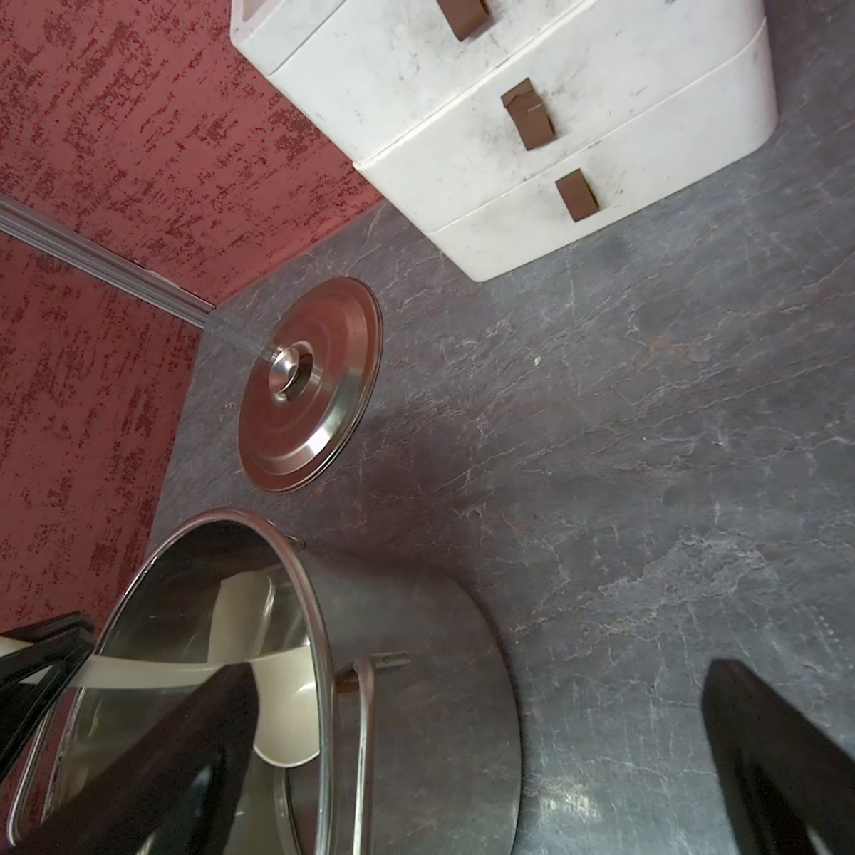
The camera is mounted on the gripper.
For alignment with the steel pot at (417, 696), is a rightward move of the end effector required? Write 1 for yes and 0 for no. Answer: 0
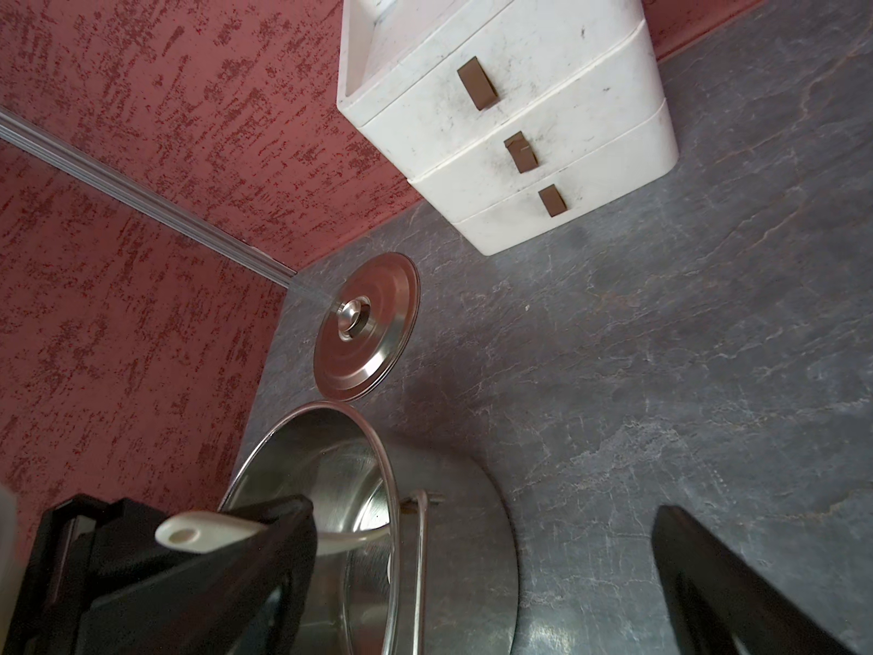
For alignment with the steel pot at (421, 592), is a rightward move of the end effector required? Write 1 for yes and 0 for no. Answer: 0
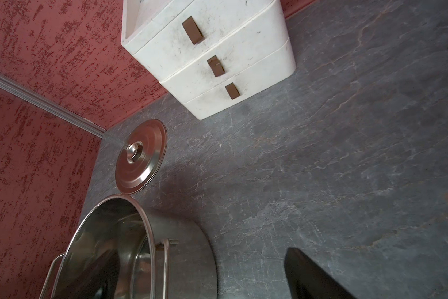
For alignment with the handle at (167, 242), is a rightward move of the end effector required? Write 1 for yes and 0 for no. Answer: 0
